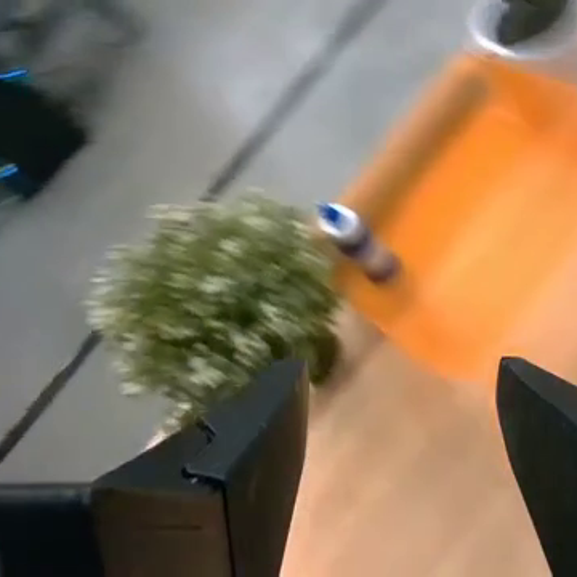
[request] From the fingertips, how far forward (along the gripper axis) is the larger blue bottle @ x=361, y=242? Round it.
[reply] About 0.34 m.
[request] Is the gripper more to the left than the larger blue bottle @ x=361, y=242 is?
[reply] No.
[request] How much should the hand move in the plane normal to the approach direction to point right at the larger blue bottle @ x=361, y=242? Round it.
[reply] 0.01 m left, 0.06 m down.
